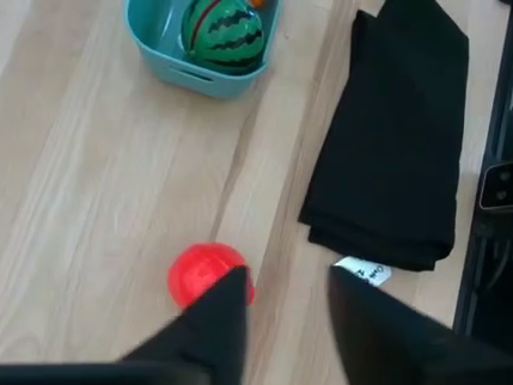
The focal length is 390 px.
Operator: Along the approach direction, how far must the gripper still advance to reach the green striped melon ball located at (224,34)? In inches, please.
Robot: 8.1
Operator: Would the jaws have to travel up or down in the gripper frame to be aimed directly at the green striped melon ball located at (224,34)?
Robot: up
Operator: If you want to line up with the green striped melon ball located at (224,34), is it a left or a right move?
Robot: left
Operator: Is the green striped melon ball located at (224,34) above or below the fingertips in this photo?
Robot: above
